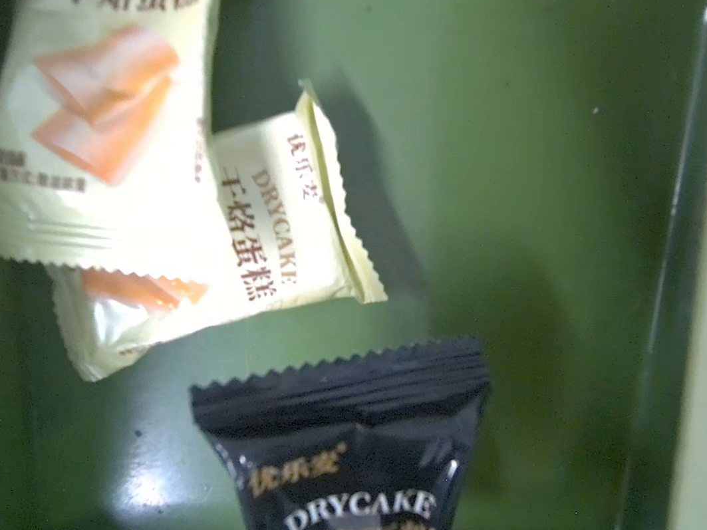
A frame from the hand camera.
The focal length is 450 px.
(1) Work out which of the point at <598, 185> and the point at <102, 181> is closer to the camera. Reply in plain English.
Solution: Pretty sure it's the point at <102, 181>.
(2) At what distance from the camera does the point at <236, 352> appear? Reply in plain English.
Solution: It's 132 mm away.
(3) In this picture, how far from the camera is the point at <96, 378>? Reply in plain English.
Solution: 123 mm.
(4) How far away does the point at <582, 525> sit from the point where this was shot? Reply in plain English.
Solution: Its depth is about 144 mm.
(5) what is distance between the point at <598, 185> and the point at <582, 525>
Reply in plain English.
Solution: Approximately 103 mm.
